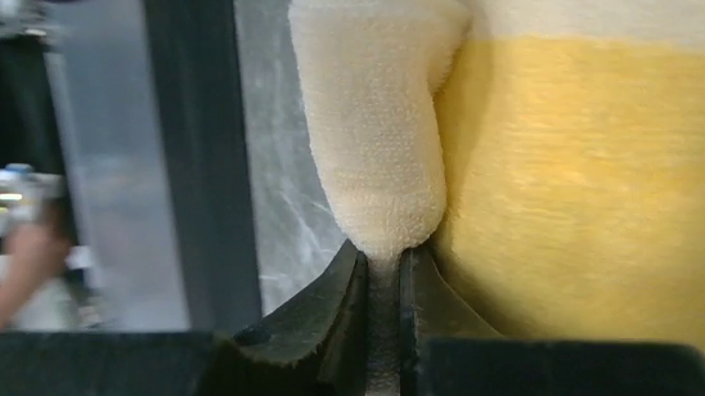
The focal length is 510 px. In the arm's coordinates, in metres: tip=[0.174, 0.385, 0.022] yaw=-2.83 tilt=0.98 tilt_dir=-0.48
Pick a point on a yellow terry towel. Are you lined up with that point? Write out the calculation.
Yellow terry towel: pixel (526, 58)
Spot straight below the gripper: (420, 233)
Error right in the picture ≈ 0.048 m
Error up in the picture ≈ 0.053 m
Picture right, in the arm's axes = (cos(yaw), sin(yaw)) = (cos(-2.83), sin(-2.83)) = (-0.952, -0.307)
Picture up, in the arm's axes = (-sin(yaw), cos(yaw)) = (0.307, -0.952)
Move = error right * picture right + error up * picture up = 0.048 * (-0.952, -0.307) + 0.053 * (0.307, -0.952) = (-0.029, -0.065) m
New position = tip + move = (0.174, 0.385) + (-0.029, -0.065) = (0.145, 0.320) m
Distance to move = sqrt((-0.029)^2 + (-0.065)^2) = 0.071 m
Lined up (within 0.02 m)? 0.071 >= 0.02, so no
